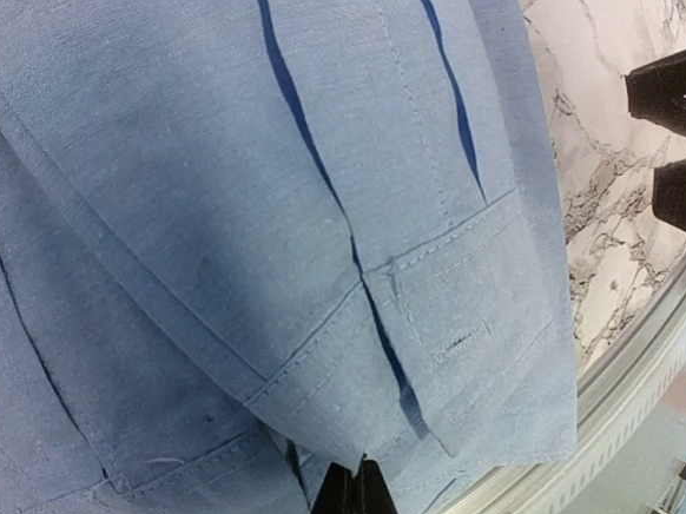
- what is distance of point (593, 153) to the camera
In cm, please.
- 14.0 cm.
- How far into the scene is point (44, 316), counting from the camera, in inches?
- 2.7 in.
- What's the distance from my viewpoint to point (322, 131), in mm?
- 83 mm.
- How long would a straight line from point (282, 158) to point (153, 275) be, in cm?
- 3.5 cm.
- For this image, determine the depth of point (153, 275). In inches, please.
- 2.9 in.
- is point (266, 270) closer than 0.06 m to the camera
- Nope.
